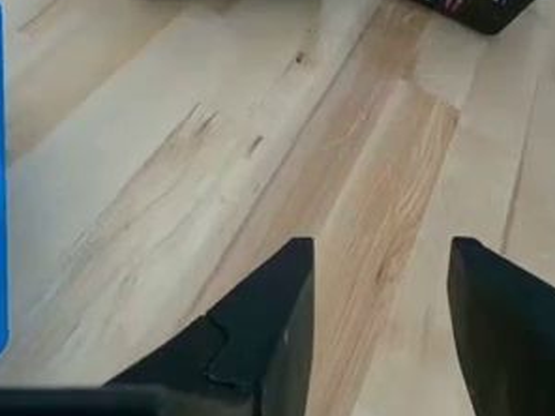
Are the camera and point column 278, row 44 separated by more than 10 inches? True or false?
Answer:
true
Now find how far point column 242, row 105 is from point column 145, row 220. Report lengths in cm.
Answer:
8.9
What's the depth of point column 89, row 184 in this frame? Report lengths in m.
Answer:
0.275
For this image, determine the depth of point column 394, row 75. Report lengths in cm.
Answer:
37.1
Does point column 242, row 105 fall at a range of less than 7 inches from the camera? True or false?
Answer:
false
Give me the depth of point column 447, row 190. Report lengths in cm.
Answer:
32.5
